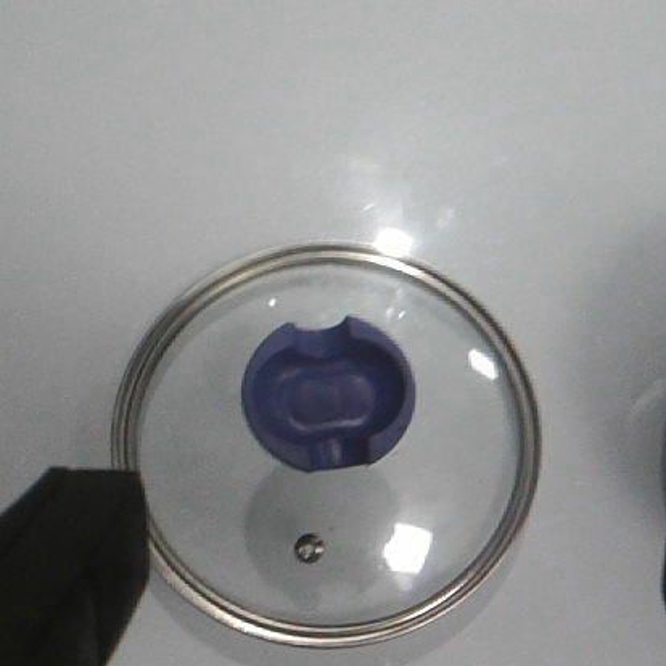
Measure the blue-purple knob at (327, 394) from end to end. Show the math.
Real size ≈ 5.9 cm
Opposite edges: (243, 403), (413, 385)
Size in the image = sqrt((413 - 243)^2 + (403 - 385)^2) = 171 px
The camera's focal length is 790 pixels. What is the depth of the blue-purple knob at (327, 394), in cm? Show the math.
Distance = focal length * real size / size in the image = 790 * 5.9 / 171 = 27.3 cm
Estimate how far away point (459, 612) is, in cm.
30.7
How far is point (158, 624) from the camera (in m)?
0.299
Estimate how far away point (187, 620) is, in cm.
30.0
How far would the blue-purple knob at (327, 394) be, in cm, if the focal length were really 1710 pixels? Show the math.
Distance = focal length * real size / size in the image = 1710 * 5.9 / 171 = 59.0 cm
